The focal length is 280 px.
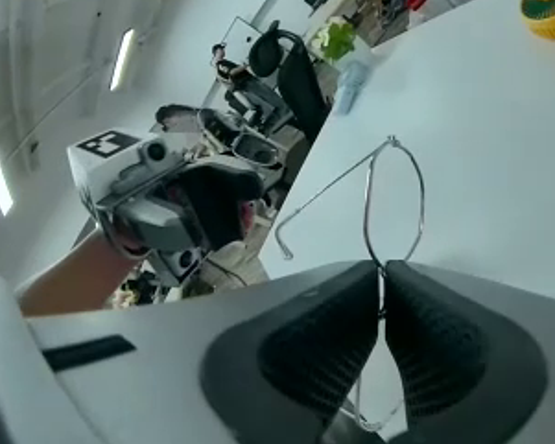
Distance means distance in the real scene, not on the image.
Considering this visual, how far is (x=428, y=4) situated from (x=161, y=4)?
17.572 ft

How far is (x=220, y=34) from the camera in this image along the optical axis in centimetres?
463.3

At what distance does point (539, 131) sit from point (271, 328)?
0.861ft

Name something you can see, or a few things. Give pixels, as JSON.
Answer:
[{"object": "wire glasses", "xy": [393, 199]}]

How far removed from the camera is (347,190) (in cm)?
45.9

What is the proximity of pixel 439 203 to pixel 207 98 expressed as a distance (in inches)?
245.52

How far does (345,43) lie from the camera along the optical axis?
535mm

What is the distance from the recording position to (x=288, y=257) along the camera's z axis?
0.580 metres

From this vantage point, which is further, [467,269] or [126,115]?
[126,115]

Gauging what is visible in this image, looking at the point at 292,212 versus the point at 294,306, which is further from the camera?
the point at 292,212

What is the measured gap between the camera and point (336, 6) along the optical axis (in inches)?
67.20

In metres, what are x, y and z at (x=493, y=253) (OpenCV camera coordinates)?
(0.172, 0.039, 0.194)

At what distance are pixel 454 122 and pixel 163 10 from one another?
6.124 meters

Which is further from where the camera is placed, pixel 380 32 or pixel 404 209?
pixel 380 32

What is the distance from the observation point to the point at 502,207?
7.60 inches

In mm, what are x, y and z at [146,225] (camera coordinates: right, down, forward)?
(-95, 6, 216)

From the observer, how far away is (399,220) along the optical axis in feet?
1.044

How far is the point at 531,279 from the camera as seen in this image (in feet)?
0.517
